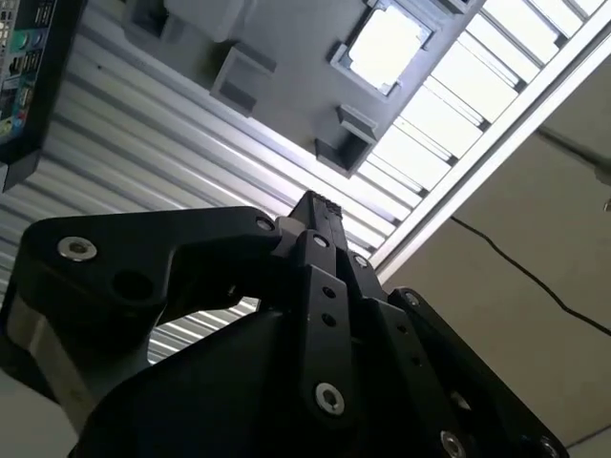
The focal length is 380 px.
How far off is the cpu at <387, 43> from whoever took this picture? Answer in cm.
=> roughly 27.6 centimetres
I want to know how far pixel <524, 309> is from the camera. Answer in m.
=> roughly 1.461 metres
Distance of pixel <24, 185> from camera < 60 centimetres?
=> yes
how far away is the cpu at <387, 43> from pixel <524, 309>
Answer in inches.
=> roughly 59.0 inches
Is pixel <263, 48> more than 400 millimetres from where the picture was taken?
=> no
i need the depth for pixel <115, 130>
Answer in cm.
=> roughly 32.9 centimetres
